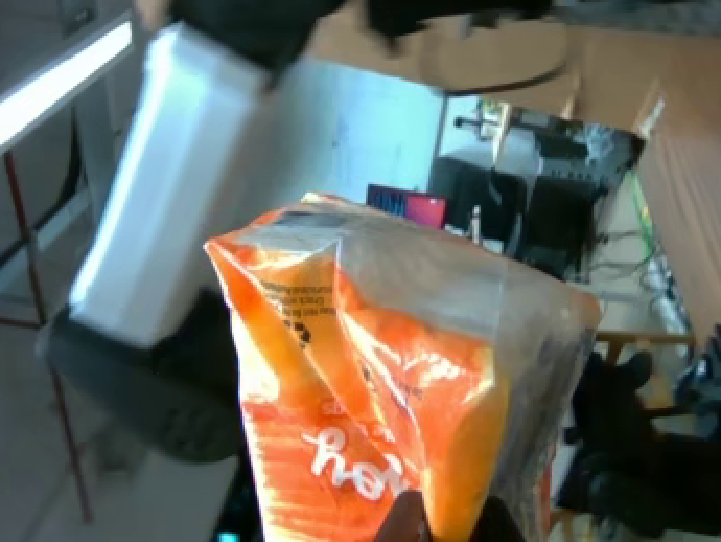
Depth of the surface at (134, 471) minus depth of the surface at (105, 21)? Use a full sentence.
Relative to the surface at (105, 21), the surface at (134, 471) is further back by 5.2 feet.

